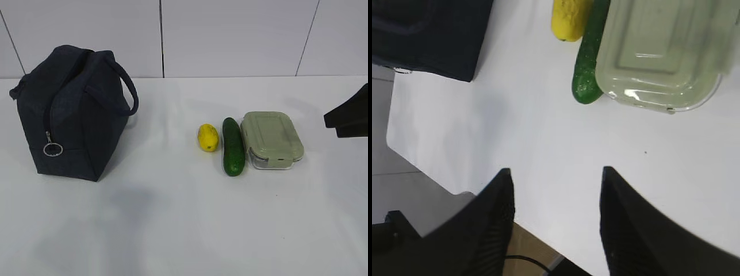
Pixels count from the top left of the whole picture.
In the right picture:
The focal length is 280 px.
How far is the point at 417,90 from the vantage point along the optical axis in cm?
66.2

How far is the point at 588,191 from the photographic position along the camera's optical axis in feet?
1.067

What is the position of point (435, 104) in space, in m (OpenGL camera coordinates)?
(-0.256, 0.047, -0.596)

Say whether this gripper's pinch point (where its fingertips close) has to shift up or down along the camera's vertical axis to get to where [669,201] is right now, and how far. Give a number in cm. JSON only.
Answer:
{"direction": "down", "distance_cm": 4.3}

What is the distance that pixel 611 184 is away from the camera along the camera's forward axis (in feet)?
0.325

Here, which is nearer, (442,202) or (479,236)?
(479,236)

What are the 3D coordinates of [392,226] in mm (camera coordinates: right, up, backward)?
(-355, -213, -612)

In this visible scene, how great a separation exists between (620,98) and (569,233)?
0.607 feet

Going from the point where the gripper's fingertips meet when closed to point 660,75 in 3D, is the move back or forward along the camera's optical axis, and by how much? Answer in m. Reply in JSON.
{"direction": "forward", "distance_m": 0.095}

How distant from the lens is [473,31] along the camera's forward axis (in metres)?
0.464

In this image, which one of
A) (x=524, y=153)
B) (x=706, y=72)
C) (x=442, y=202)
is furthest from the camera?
(x=442, y=202)

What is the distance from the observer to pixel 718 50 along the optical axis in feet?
0.642

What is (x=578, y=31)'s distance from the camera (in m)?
0.320

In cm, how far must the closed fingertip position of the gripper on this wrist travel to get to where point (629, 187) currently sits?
3.5

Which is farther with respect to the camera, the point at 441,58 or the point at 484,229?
the point at 441,58

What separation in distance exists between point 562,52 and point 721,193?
0.235 metres

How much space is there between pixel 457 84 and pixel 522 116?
0.200m

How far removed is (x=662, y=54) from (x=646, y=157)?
4.23 inches

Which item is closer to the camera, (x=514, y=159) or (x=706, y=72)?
(x=706, y=72)

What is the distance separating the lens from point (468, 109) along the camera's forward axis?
510mm

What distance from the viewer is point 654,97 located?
0.724 ft

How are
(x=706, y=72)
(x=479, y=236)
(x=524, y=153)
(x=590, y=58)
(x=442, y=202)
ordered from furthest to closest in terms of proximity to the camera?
(x=442, y=202), (x=524, y=153), (x=590, y=58), (x=706, y=72), (x=479, y=236)

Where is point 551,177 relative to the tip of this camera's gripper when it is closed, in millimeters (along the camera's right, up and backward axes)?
(-5, -39, -243)

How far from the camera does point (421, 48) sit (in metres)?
0.412

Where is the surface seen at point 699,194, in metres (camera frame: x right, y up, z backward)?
(0.123, -0.058, -0.247)

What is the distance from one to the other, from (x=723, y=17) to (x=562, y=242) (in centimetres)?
28.6

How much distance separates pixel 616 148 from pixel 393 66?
0.349 meters
